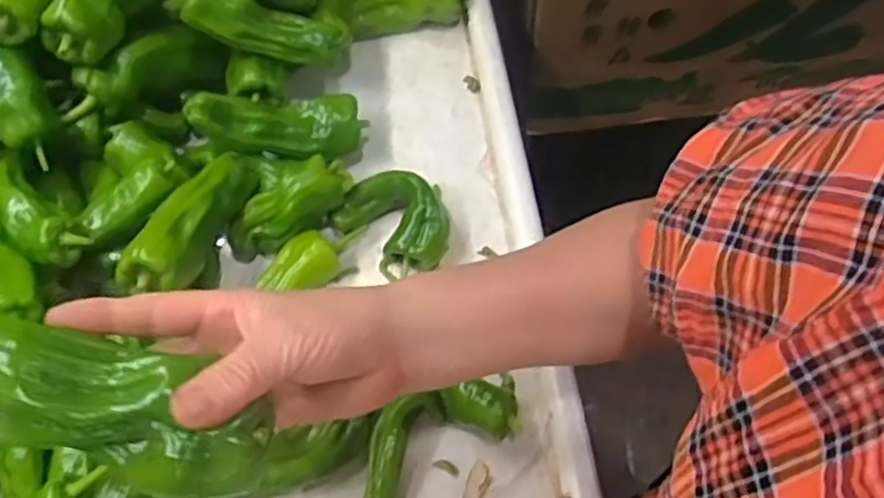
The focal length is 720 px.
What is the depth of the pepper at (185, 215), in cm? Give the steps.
Edge pixels: (240, 157), (129, 294)
Physical size ≈ 12.6 cm
Size in the image = √((240 − 129)² + (294 − 157)²) = 176 px
Distance from the camera = focal length × physical size / size in the image = 720 × 12.6 / 176 = 51.5 cm
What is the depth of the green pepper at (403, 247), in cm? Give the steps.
Edge pixels: (356, 183), (440, 262)
Physical size ≈ 8.9 cm
Size in the image = √((440 − 356)² + (262 − 183)²) = 115 px
Distance from the camera = focal length × physical size / size in the image = 720 × 8.9 / 115 = 55.7 cm
